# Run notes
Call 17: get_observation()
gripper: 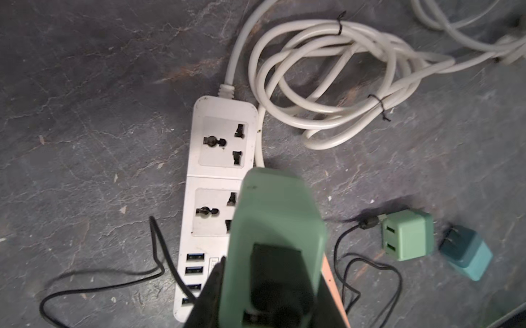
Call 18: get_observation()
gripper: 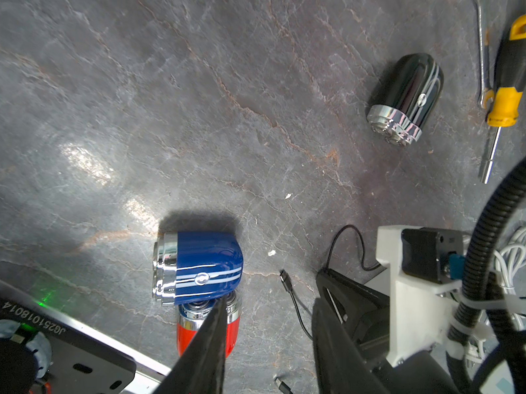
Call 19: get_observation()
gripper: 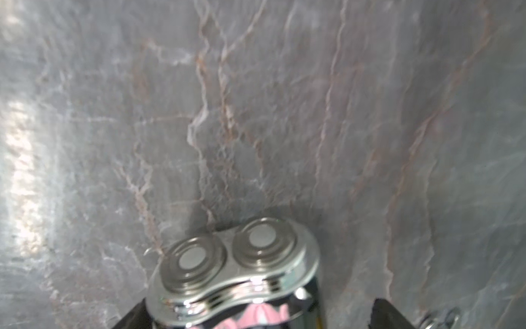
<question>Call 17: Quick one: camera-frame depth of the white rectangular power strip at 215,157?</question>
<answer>Looks like 18.0 cm.</answer>
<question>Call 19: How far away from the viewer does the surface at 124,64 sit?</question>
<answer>Looks like 7.2 cm.</answer>
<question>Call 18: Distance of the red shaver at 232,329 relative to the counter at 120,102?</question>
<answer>It comes to 19.7 cm.</answer>
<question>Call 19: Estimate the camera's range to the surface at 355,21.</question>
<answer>The surface at 355,21 sits about 7.9 cm away.</answer>
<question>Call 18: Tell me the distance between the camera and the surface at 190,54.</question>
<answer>I'd say 15.2 cm.</answer>
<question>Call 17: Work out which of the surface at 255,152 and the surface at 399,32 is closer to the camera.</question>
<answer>Closer: the surface at 255,152</answer>
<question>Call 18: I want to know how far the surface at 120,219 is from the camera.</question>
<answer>Approximately 17.1 cm.</answer>
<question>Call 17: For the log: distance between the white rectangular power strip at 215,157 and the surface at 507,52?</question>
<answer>Looks like 36.3 cm.</answer>
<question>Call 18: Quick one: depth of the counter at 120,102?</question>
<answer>14.8 cm, roughly.</answer>
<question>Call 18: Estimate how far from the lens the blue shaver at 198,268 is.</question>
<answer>I'd say 17.2 cm.</answer>
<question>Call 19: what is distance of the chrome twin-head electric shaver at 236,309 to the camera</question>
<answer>That's 7.3 cm.</answer>
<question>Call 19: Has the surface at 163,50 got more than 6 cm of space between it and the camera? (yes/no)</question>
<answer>yes</answer>
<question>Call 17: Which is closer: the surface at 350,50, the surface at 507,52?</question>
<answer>It's the surface at 350,50.</answer>
